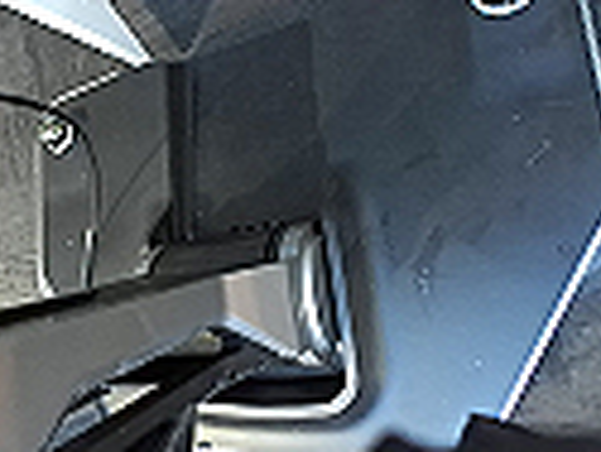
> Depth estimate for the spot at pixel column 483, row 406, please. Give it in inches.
around 14.3 in
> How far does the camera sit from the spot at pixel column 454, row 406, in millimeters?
around 372 mm
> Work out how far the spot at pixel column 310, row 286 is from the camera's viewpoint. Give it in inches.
around 13.3 in
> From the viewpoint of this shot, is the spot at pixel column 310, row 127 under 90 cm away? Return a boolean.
true
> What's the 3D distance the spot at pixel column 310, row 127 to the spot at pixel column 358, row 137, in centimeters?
around 7.1 cm
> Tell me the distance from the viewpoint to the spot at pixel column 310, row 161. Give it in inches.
around 18.2 in
